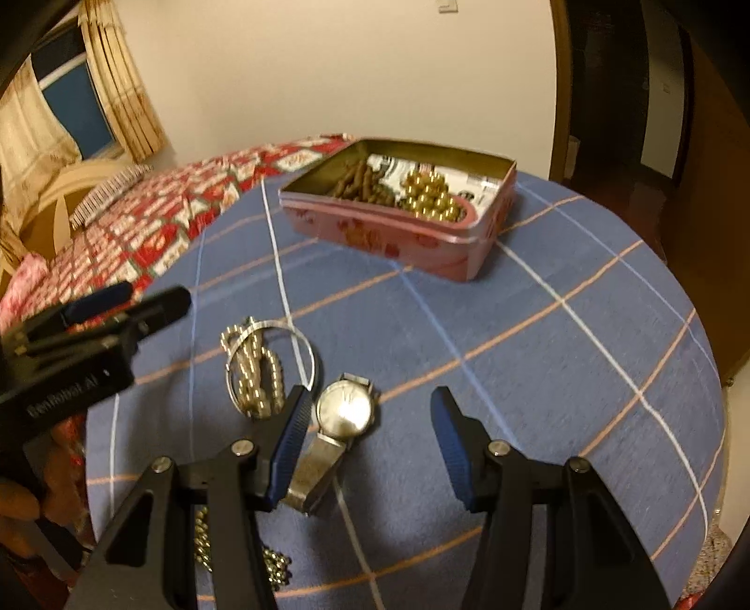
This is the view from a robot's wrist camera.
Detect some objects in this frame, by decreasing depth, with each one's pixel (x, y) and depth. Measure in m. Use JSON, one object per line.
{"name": "red patterned bedspread", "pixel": [143, 233], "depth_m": 0.415}
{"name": "pink rectangular tin box", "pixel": [482, 185], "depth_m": 0.272}
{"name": "silver bangle bracelet", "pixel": [254, 327], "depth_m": 0.203}
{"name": "gold bead chain", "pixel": [254, 400], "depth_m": 0.155}
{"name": "silver wristwatch", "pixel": [345, 409], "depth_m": 0.148}

